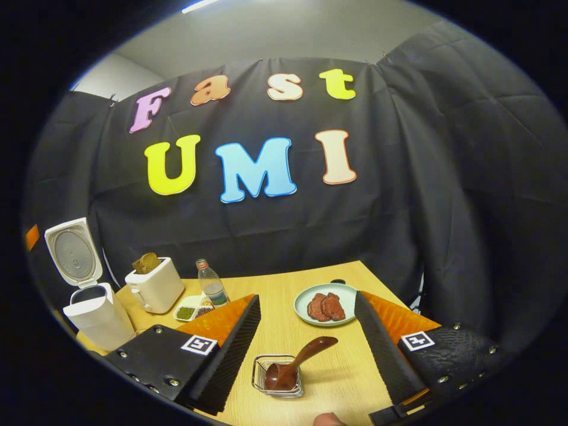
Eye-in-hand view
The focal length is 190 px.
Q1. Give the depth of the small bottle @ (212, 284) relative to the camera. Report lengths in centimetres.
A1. Around 45.9cm.

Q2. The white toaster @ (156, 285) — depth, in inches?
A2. The depth is 19.7in.

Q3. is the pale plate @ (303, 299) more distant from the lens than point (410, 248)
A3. no

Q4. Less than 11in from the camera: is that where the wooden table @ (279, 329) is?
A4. no

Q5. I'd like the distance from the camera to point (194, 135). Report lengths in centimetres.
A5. The depth is 81.4cm.

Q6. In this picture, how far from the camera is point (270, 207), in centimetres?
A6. Depth: 86.6cm.

